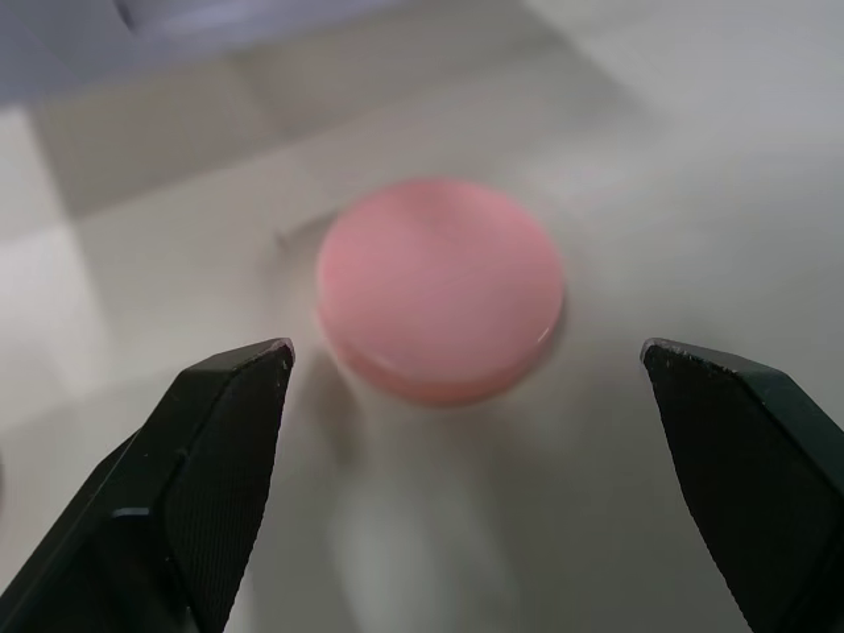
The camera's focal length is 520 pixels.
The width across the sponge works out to 5 centimeters.
